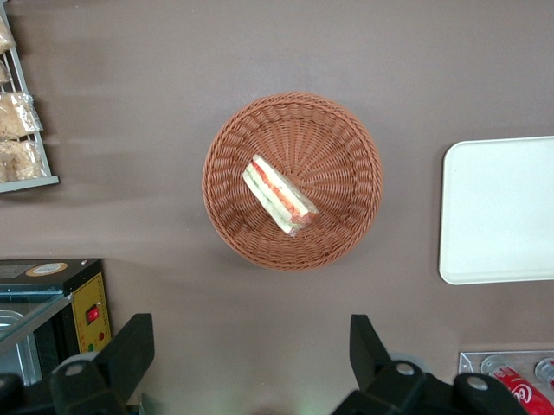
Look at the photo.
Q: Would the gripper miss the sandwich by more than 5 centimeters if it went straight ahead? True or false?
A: false
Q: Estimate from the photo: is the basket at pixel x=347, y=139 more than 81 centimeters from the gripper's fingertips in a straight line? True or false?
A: false
